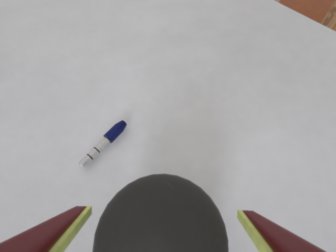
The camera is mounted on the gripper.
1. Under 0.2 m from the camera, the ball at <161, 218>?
Yes
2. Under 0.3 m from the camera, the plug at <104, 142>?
Yes
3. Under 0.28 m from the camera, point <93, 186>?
Yes
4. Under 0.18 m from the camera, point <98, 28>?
No
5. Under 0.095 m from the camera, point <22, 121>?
No
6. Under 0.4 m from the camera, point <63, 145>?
Yes
